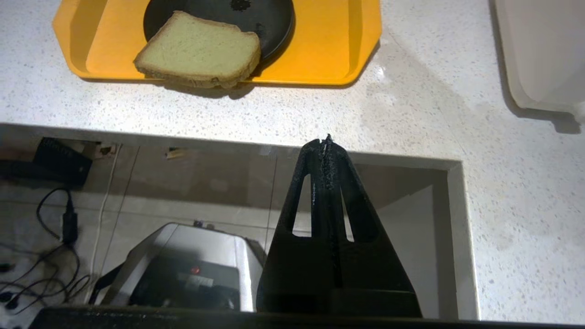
In this photo, of pixel [560, 201] and pixel [79, 43], the one closer to the camera is pixel [560, 201].
Comparing how far pixel [212, 189] and pixel [44, 96] are from the camera, the nearer is pixel [44, 96].
In this photo, of pixel [321, 134] and pixel [69, 276], the more distant one is pixel [69, 276].
